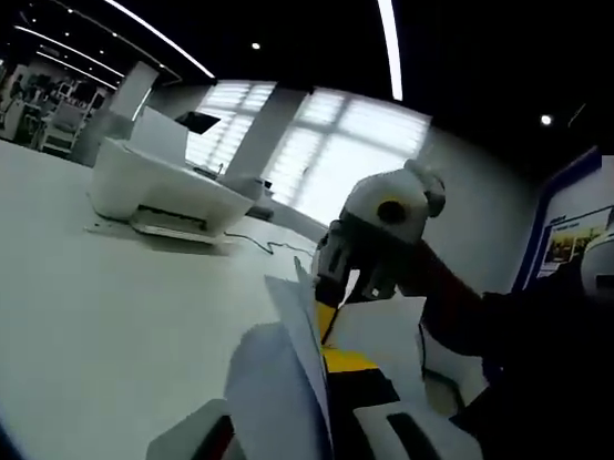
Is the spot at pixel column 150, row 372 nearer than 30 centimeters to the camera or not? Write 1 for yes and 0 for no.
1

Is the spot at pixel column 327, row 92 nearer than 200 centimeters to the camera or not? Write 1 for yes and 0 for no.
0

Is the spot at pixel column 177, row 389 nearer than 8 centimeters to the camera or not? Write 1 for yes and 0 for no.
0

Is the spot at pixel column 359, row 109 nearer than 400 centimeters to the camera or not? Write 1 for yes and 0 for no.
1

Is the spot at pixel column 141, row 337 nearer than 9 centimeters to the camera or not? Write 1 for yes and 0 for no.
0

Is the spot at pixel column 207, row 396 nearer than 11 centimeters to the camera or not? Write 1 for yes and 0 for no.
0

